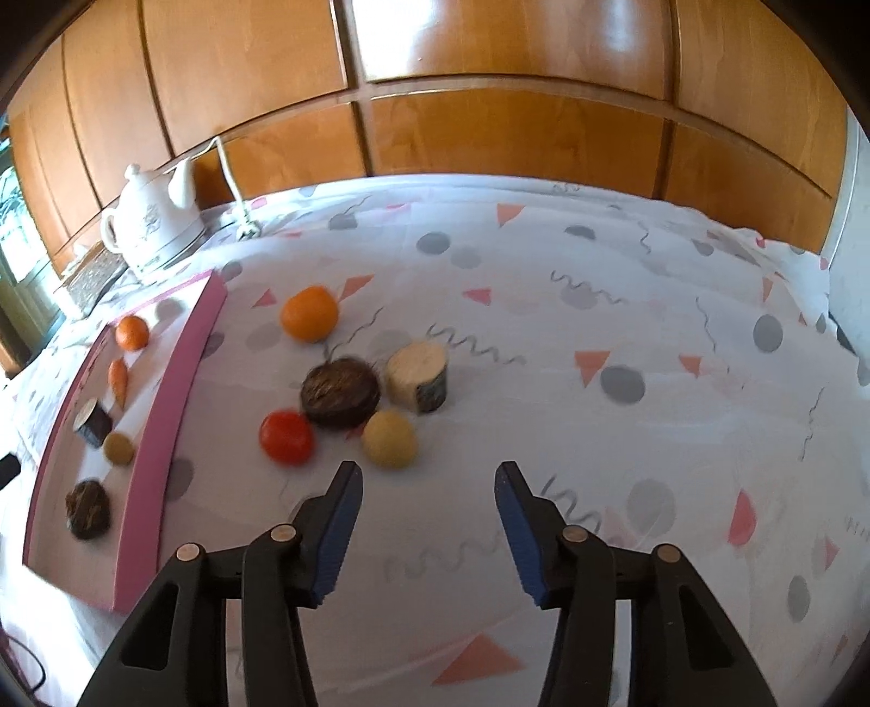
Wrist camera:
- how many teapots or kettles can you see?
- there's just one.
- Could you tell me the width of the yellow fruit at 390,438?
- 0.026m
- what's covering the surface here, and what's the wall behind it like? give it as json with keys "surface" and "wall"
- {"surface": "white cloth with grey dots, squiggles and reddish triangles", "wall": "shiny brown wood panels"}
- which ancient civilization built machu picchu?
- the inca built machu picchu.
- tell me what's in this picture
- a black two-fingered gripper reaches over a patterned white cloth with some small fruit- and veg-like items on it, next to a pink-edged box holding more of them and a white kettle or teapot.
